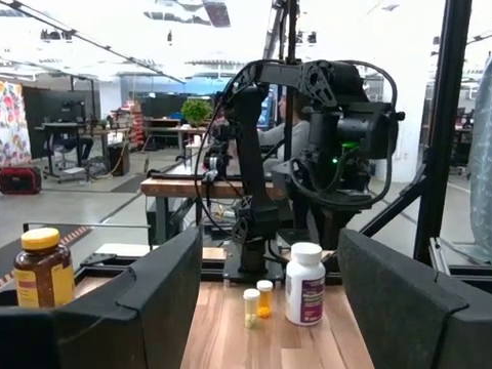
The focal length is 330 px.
A ruler laid along the white bottle at pixel (x=306, y=271) would read about 138 mm.
A grasp on the white bottle at pixel (x=306, y=271) requires a jaw opening of about 61 mm.
Measured from the camera, the tiny orange vial is 572 mm away.
